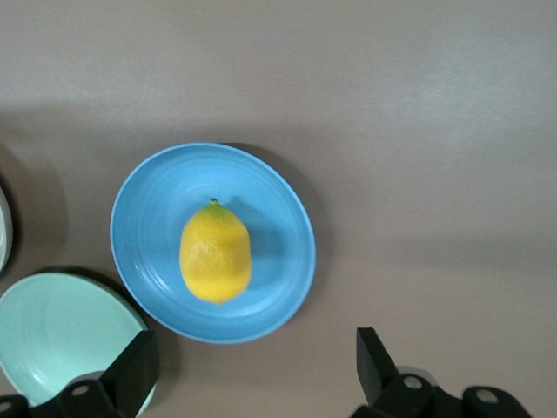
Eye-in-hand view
Q: Measure how far the spot at pixel (x=62, y=358) and the lemon at pixel (x=215, y=252) are from each other. Measure in meters. Number only.
A: 0.282
Q: What is the distance between the camera and the spot at pixel (x=62, y=358)? Measure in meters. Number only.
A: 0.398
Q: Roughly how far is the spot at pixel (x=293, y=276) from the spot at pixel (x=67, y=301) in the actual scene? Measure in meters. Number only.
A: 0.261
Q: How far off is the lemon at pixel (x=215, y=252) from whoever took this picture? Measure in meters. Number only.
A: 0.272
Q: Could you estimate how far the spot at pixel (x=192, y=95) is from the camera? Measure in meters. Number only.
A: 0.303
Q: What's the camera's distance to the spot at pixel (x=287, y=21)? Measure in meters. Number only.
A: 0.276
Q: What's the distance from my viewpoint to the spot at pixel (x=63, y=333)? Measure in meters. Number only.
A: 0.388
